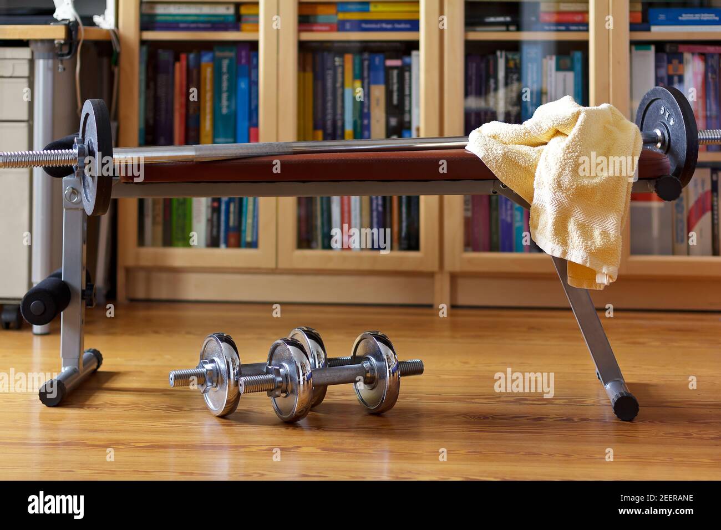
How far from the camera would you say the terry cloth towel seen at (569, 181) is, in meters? 1.88
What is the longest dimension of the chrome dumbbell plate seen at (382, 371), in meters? 0.15
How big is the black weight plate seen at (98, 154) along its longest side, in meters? 0.20
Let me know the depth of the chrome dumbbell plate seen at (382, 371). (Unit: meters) 1.92
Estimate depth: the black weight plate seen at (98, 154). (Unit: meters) 1.86
